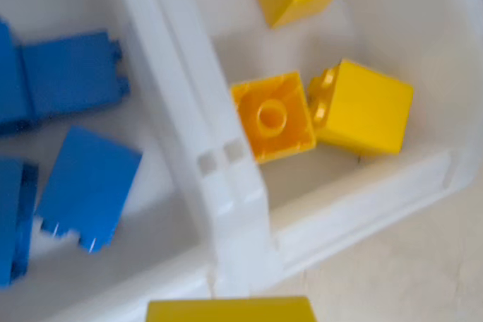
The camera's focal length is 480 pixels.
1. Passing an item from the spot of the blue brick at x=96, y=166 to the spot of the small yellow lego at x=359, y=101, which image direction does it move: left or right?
Right
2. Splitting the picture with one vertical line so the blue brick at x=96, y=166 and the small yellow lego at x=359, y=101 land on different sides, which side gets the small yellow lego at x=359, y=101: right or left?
Right
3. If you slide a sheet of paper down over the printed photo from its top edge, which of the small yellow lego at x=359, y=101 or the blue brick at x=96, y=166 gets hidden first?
The small yellow lego
